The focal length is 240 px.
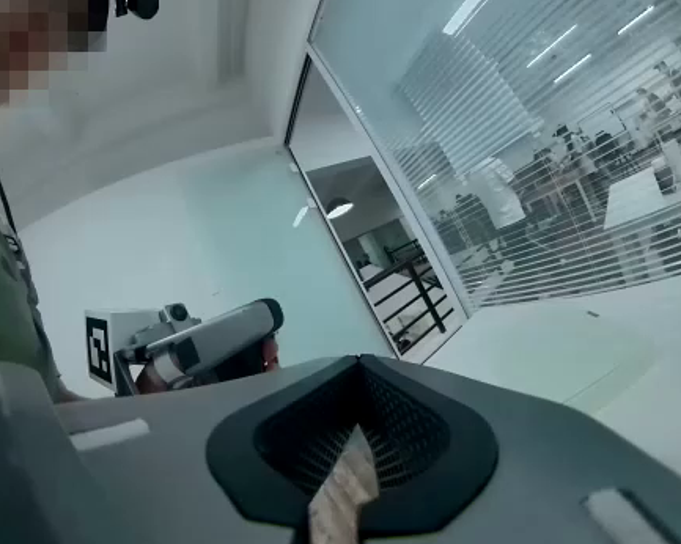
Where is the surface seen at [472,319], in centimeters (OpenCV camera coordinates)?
(47.6, 18.6, 78.9)

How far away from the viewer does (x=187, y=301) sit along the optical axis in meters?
1.471

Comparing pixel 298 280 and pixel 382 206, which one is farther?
pixel 382 206

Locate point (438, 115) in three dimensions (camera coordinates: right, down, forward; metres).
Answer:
(0.313, -0.506, 0.630)

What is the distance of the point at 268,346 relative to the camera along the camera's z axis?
22.2 cm

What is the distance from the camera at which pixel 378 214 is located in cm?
394.3

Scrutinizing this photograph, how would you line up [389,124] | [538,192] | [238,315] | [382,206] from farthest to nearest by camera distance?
[382,206]
[389,124]
[538,192]
[238,315]

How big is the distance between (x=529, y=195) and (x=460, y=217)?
26.4 centimetres

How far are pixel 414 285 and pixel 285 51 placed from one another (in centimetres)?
227.1

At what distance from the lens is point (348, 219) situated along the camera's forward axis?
3885 mm

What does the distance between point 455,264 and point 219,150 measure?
1.898 meters

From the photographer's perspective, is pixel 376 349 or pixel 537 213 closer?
pixel 537 213

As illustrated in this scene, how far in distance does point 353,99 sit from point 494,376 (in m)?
1.145

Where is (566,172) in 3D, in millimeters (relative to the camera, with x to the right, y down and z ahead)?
(563, -234, 405)

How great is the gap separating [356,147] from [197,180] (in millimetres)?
1475

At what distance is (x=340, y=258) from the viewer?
1.797m

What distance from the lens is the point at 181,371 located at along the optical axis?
17.4 cm

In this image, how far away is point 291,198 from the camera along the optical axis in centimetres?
176.8

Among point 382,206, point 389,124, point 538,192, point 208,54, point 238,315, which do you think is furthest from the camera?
point 382,206

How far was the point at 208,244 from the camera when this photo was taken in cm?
155.9

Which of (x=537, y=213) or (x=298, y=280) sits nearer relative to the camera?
(x=537, y=213)

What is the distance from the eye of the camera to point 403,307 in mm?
2227

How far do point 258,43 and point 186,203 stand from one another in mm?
1411
